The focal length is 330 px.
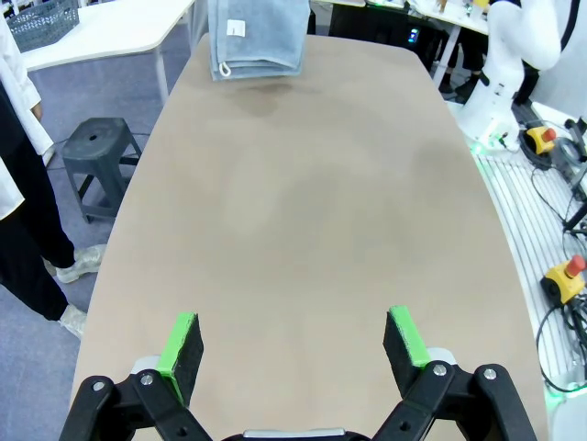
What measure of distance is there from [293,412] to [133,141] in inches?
53.49

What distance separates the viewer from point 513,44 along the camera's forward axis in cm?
58.7

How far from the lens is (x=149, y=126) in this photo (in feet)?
6.171

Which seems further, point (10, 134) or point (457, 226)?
point (10, 134)

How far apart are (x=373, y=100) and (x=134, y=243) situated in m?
0.527

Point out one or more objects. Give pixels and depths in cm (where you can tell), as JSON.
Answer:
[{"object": "grey stool", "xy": [96, 152], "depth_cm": 113.9}, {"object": "dark mesh basket", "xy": [41, 23]}]

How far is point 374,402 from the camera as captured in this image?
0.321 m

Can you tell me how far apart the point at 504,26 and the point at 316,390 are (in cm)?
84.6

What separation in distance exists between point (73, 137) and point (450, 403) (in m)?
1.552

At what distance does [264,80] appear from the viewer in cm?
65.5

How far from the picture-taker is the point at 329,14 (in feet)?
7.679

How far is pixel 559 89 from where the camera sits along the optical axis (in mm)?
1801

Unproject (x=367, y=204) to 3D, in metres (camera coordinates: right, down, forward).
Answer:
(0.110, -0.033, 0.480)

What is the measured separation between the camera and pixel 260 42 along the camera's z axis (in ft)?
1.938

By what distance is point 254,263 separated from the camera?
0.411m

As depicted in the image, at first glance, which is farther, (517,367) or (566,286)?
(566,286)

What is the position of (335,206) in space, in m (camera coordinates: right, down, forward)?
(0.061, -0.029, 0.472)

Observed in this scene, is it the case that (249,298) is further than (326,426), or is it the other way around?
(249,298)
